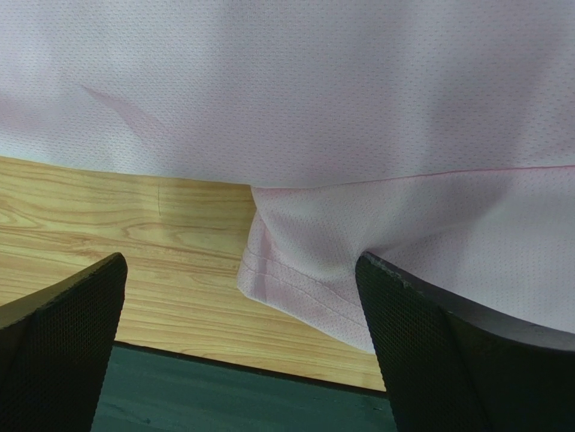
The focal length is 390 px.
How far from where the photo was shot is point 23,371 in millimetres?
76

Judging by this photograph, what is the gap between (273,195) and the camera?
142mm

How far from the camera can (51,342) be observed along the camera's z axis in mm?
88

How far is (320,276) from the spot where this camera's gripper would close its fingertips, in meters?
0.03

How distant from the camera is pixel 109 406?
0.23m

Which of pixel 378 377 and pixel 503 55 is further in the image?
pixel 378 377

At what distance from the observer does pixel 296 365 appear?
0.19m

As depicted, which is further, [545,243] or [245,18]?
[545,243]

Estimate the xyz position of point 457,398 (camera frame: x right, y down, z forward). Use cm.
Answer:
(3.6, 3.9, 8.6)

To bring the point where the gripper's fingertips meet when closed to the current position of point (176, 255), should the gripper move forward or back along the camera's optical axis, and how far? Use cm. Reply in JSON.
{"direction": "forward", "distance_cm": 2.1}

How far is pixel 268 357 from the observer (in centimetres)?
19.0

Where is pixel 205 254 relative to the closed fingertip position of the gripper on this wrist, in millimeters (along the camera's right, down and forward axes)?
(-19, 0, 18)

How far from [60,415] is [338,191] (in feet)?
0.35

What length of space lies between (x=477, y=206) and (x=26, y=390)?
137 millimetres

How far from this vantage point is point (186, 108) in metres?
0.13

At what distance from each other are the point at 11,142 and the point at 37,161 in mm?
12

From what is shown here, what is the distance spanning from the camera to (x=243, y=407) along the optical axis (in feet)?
0.69

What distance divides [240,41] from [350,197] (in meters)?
0.06

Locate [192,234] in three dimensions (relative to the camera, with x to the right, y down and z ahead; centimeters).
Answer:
(-4.1, 0.8, 16.2)

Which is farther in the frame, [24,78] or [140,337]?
[140,337]

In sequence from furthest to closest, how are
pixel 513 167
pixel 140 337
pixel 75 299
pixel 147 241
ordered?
pixel 140 337 > pixel 147 241 > pixel 513 167 > pixel 75 299

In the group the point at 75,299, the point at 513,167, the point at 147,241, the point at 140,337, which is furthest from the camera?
the point at 140,337

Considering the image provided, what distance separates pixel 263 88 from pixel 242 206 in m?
0.05

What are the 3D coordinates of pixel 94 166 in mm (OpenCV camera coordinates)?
(-78, -20, 149)

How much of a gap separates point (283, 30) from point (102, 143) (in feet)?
0.27

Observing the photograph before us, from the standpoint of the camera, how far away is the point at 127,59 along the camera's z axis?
0.420ft

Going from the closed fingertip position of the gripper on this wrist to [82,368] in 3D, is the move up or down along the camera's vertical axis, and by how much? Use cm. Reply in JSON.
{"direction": "down", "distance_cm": 2.7}
